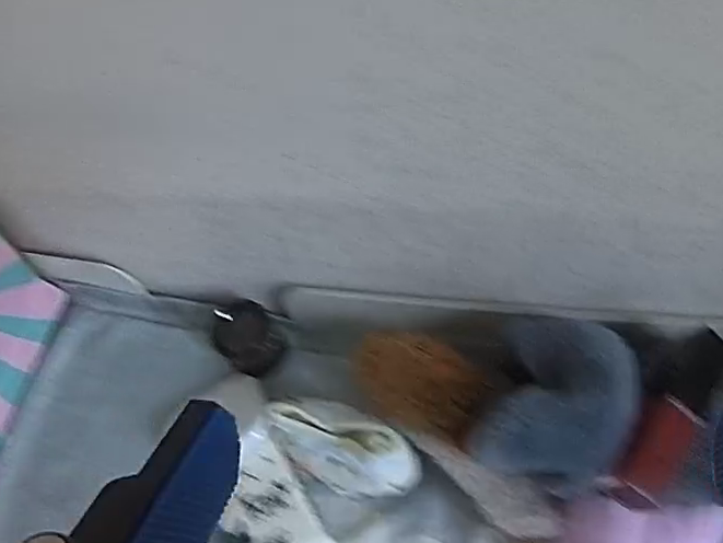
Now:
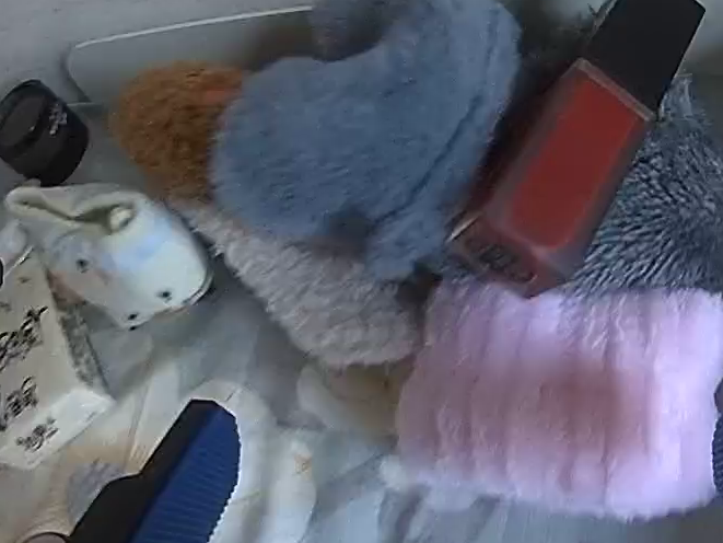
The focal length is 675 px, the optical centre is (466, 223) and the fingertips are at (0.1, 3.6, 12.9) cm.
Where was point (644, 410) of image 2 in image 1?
out of view
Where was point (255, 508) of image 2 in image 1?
out of view
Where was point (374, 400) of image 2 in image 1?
out of view
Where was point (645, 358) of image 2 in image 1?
[684, 536]
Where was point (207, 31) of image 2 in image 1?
[411, 307]
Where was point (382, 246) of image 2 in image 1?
[562, 484]
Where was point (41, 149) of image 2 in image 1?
[261, 357]
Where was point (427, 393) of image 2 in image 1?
out of view
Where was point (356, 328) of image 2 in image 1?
[528, 517]
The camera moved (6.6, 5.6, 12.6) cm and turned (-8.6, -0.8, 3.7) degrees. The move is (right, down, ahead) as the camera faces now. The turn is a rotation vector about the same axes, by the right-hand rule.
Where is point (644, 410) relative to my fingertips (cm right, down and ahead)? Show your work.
Match in image 1: out of view, so can't triangulate
Estimated depth ≈ 13.9 cm
Right of the camera ≈ 3.9 cm
Down from the camera ≈ 4.1 cm
From the fingertips = (right, down, depth) - fingertips = (3.9, 4.1, 13.9) - (0.1, 3.6, 12.9) = (3.8, 0.5, 1.0) cm
Between the fingers? maybe
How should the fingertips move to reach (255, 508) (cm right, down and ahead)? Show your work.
Match in image 1: out of view, so can't triangulate
Estimated depth ≈ 17.6 cm
Right of the camera ≈ -6.1 cm
Down from the camera ≈ 8.2 cm
From the fingertips = (right, down, depth) - fingertips = (-6.1, 8.2, 17.6) - (0.1, 3.6, 12.9) = (-6.2, 4.6, 4.7) cm
Between the fingers? no
